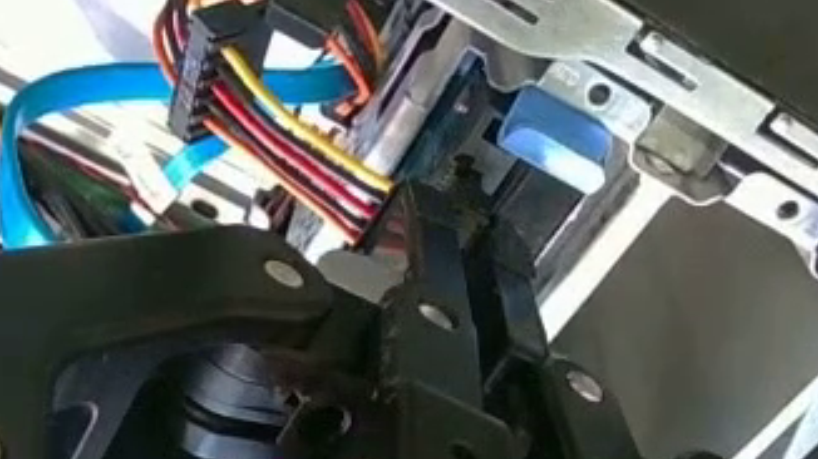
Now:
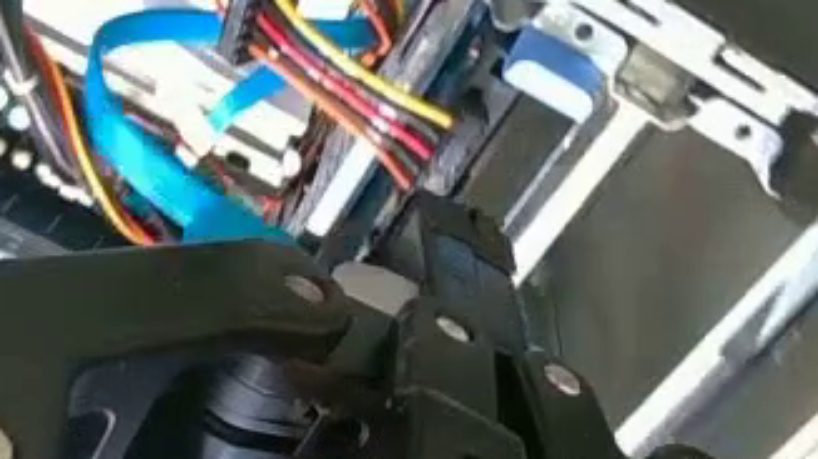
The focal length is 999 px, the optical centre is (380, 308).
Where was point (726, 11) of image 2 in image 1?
[776, 77]
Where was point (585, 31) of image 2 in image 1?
[601, 93]
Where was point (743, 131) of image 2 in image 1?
[789, 209]
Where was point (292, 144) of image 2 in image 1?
[260, 199]
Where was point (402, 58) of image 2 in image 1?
[381, 114]
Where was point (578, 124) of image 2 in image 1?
[587, 196]
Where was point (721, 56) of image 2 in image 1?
[768, 126]
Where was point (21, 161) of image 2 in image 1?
out of view
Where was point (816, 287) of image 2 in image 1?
out of view
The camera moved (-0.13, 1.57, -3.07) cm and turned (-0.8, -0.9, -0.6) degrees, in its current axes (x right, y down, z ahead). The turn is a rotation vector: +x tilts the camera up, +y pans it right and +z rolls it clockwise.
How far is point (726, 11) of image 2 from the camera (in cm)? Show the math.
Same point in image 1: (776, 77)
Lens distortion: small
Corrected for the turn = (776, 77) rotated by (0.8, 0.9, 0.6) degrees = (798, 65)
Parallax in x = 798 - 726 = 72 px
Pixels from centre = 798 - 380 = 418 px
Depth = (focal length · move right - pixels from centre · move ahead) / parallax = (999 · (-0.13) - 418 · (-3.07)) / 72 = (-129.87 - (-1283.26)) / 72 = 1153.39 / 72 = 16.0 cm
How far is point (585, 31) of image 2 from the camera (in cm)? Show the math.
Same point in image 1: (601, 93)
Lens distortion: small
Corrected for the turn = (601, 93) rotated by (0.8, 0.9, 0.6) degrees = (621, 80)
Parallax in y = 80 - 31 = 49 px
Pixels from centre = 80 - 308 = -228 px
Depth = (focal length · move down - pixels from centre · move ahead) / parallax = (999 · 1.57 - (-228) · (-3.07)) / 49 = (1568.43 - 699.96) / 49 = 868.47 / 49 = 17.7 cm
